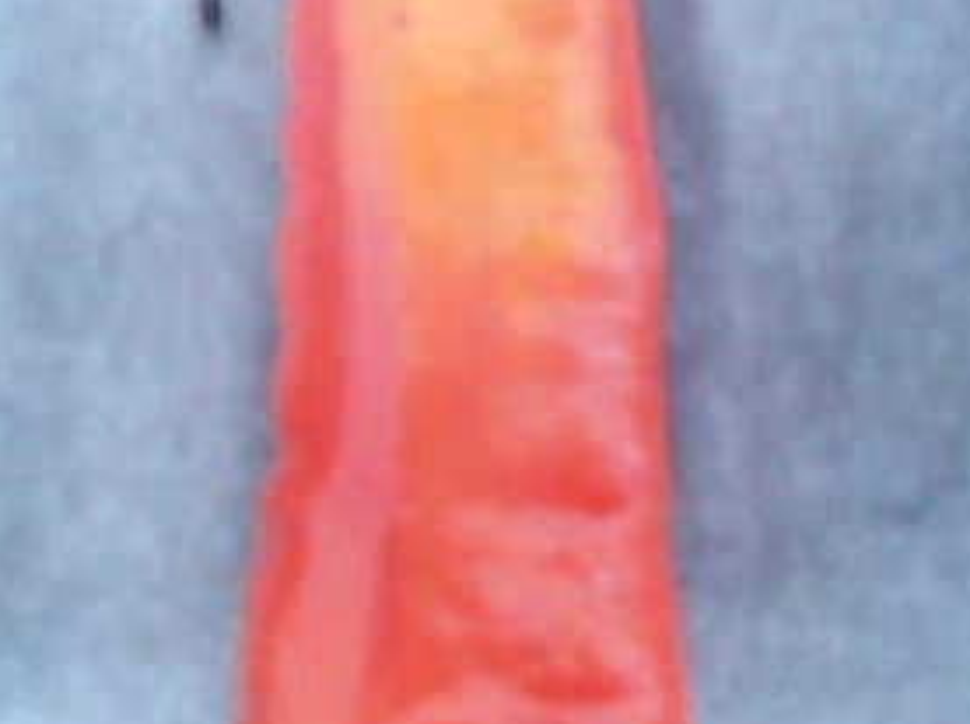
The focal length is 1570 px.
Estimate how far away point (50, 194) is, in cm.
14.2
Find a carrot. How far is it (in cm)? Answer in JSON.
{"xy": [453, 501], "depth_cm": 10.8}
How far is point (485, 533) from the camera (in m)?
0.108
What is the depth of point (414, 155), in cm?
11.0
